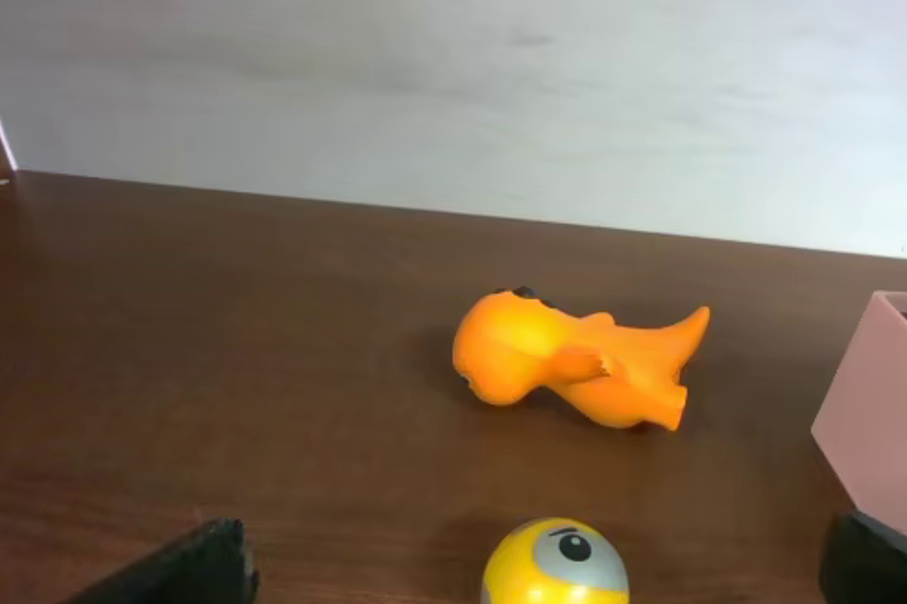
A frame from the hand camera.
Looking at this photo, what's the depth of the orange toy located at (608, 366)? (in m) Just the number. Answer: 0.324
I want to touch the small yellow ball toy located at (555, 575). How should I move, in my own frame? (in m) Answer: 0.005 right / 0.098 down / 0.082 forward
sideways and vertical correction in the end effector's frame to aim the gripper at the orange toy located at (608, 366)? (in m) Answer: 0.035 right / 0.086 down
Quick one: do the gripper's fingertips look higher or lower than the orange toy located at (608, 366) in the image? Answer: lower
